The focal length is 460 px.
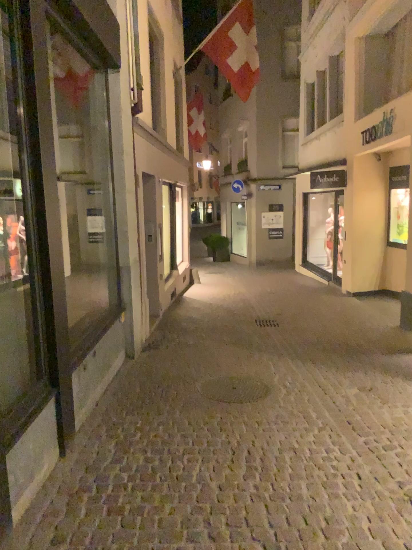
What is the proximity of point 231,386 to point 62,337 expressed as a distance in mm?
1949

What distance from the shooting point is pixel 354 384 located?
4363mm

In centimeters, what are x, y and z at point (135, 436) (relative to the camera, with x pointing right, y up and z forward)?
(-51, -121, 334)

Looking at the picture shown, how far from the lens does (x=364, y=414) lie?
369 centimetres

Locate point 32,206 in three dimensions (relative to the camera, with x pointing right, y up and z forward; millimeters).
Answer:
(-1052, 381, 2791)

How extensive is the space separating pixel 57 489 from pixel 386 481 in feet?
6.34

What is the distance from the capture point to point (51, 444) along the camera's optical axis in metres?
2.91

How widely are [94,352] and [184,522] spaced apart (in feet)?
6.52

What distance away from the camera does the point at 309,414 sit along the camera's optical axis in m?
3.73

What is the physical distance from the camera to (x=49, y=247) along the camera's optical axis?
2.84 meters

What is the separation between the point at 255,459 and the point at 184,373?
6.06ft

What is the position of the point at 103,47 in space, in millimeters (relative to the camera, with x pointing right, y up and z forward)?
(-930, 2016, 4176)

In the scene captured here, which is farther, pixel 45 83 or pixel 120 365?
pixel 120 365

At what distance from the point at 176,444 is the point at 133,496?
2.14ft

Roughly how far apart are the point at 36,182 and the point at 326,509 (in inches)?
98.2

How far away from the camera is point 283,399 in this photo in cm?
406

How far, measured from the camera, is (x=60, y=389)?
2.97 metres

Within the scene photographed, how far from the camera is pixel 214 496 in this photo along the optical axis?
102 inches

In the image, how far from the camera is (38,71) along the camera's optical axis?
2730 mm
